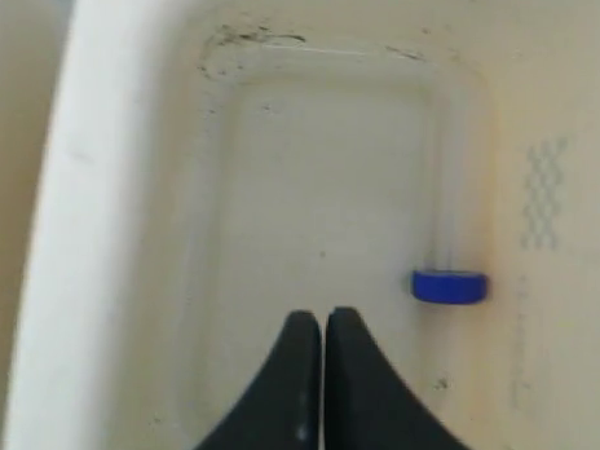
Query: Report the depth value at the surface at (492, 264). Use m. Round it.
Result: 0.30 m
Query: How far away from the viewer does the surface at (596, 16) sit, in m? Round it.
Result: 0.21 m
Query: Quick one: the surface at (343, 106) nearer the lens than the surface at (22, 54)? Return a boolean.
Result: False
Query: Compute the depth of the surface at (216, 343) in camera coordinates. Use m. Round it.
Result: 0.31 m
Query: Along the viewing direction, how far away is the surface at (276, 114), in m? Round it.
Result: 0.32 m
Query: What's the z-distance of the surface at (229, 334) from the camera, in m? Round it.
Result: 0.31 m
